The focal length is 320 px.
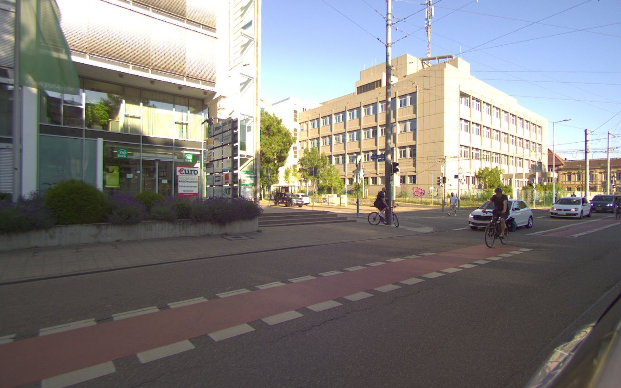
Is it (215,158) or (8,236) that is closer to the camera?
(8,236)

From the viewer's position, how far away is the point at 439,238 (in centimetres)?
1162

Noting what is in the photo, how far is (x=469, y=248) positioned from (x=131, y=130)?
720 inches

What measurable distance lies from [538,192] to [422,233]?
40.5m

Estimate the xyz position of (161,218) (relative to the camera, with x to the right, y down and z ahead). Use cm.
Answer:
(-458, 86, 1012)

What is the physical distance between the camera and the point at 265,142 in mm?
32973

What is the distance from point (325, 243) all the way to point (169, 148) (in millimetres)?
14041

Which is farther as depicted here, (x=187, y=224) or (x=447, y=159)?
(x=447, y=159)

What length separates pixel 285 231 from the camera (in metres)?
12.5

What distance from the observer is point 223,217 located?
1110 cm

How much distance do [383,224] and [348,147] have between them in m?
55.7

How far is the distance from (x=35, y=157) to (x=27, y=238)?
998 cm

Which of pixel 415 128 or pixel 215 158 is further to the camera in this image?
pixel 415 128

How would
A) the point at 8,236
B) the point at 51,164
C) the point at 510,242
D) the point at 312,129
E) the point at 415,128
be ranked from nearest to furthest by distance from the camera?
the point at 8,236 < the point at 510,242 < the point at 51,164 < the point at 415,128 < the point at 312,129

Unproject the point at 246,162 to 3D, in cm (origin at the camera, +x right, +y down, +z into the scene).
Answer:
(-503, -226, 2718)

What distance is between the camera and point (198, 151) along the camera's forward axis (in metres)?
21.2

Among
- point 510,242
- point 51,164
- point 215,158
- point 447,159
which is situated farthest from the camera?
point 447,159

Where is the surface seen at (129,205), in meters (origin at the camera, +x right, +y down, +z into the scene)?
(-5.32, 0.45, 9.67)

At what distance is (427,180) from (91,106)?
5009 cm

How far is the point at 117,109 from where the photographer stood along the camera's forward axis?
63.0 feet

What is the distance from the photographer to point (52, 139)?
16260mm

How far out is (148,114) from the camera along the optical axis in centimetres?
1945

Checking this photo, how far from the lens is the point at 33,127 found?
50.2ft
